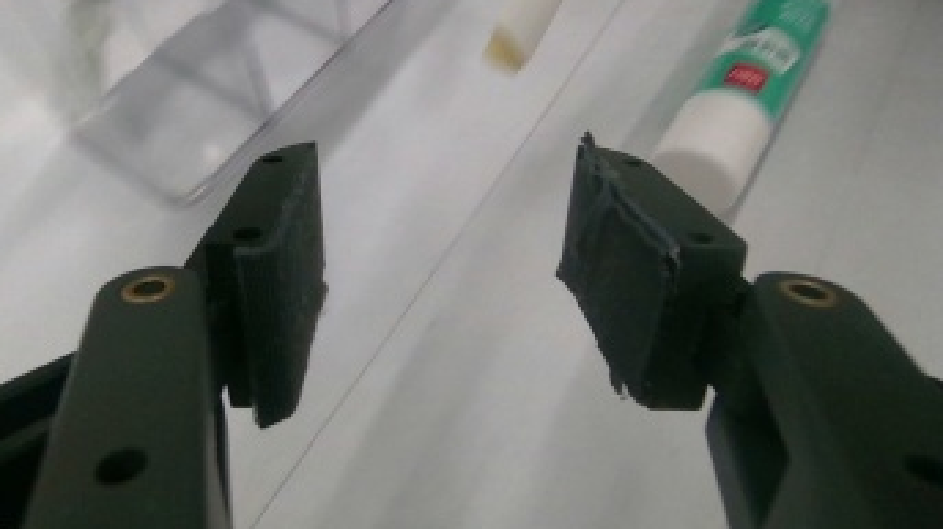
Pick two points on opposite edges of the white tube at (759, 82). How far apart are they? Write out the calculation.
Physical size ≈ 2.5 cm
Endpoints: (715, 57), (791, 100)
Apparent size = √((791 − 715)² + (100 − 57)²) = 87 px
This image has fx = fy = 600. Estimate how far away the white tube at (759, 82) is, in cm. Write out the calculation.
Depth = focal length × physical size / apparent size = 600 × 2.5 / 87 = 17.2 cm
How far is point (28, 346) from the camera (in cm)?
16.4
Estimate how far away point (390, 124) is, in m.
0.196
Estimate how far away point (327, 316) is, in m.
0.165
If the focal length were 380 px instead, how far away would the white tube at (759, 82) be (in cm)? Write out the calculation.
Depth = focal length × physical size / apparent size = 380 × 2.5 / 87 = 10.9 cm
